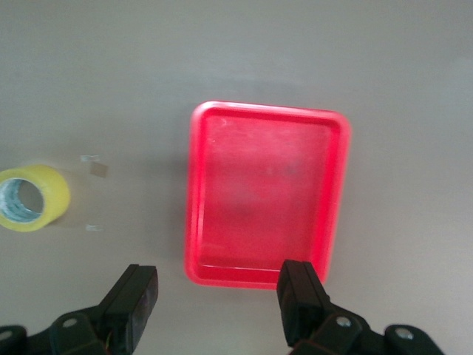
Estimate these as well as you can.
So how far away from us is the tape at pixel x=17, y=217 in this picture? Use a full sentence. The tape at pixel x=17, y=217 sits 0.493 m from the camera.
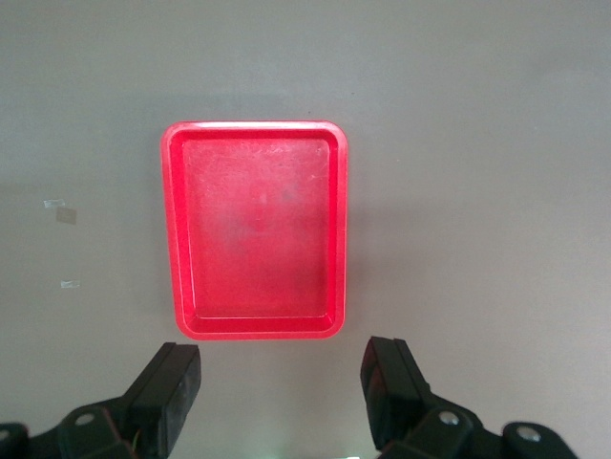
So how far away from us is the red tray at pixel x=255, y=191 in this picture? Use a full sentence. The red tray at pixel x=255, y=191 sits 0.561 m from the camera.
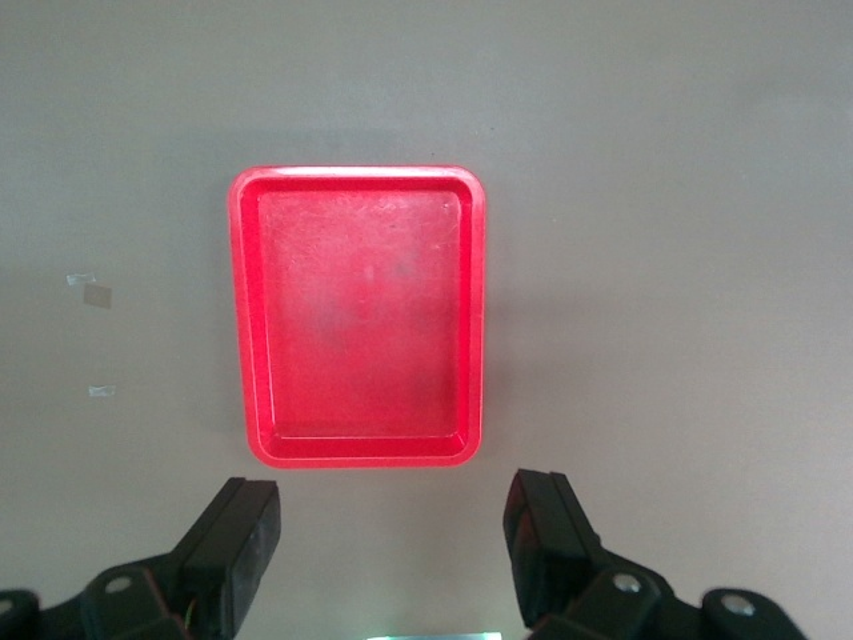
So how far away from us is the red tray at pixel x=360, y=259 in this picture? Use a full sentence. The red tray at pixel x=360, y=259 sits 0.568 m from the camera.
